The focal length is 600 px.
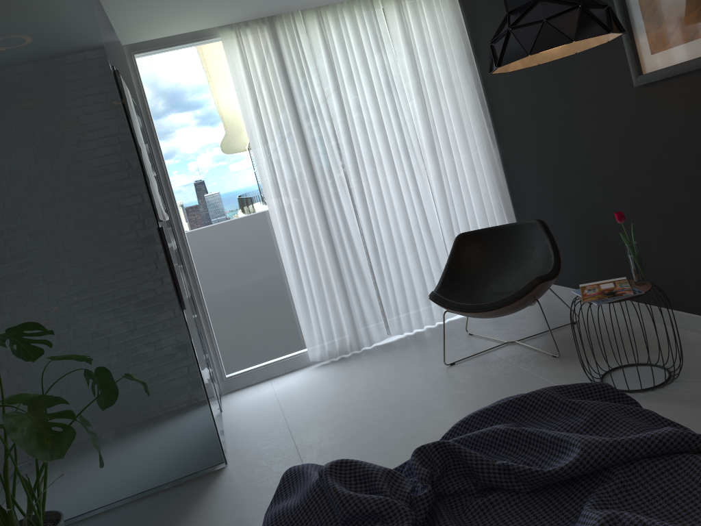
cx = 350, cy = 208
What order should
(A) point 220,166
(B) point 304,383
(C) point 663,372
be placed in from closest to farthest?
1. (C) point 663,372
2. (B) point 304,383
3. (A) point 220,166

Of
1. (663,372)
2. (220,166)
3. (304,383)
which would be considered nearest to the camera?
(663,372)

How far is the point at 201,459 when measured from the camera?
308 centimetres

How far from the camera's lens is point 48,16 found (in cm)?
291

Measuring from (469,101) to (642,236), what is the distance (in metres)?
1.73

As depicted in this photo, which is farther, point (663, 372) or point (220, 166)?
point (220, 166)

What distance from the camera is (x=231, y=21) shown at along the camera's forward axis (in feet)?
13.4

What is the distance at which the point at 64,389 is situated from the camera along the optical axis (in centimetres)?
293

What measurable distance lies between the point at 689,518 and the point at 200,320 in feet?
11.7

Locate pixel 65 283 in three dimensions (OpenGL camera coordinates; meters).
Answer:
(-1.38, -0.36, -2.93)

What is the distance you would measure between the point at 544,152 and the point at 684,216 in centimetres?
119

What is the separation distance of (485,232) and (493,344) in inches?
29.2

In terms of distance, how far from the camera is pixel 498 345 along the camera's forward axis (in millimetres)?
3761

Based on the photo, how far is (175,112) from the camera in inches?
168

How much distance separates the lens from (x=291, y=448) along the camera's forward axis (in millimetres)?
3109

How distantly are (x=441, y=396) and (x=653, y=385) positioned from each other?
104 cm

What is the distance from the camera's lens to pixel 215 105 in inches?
170

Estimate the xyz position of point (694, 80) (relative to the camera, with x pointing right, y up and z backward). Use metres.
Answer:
(1.59, 0.59, -2.79)

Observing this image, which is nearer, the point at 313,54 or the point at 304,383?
the point at 304,383

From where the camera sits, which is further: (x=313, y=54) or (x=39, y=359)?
(x=313, y=54)

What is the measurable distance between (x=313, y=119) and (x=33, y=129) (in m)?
1.94

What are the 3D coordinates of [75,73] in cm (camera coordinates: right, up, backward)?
(-134, 66, -294)

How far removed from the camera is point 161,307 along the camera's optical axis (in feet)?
9.95
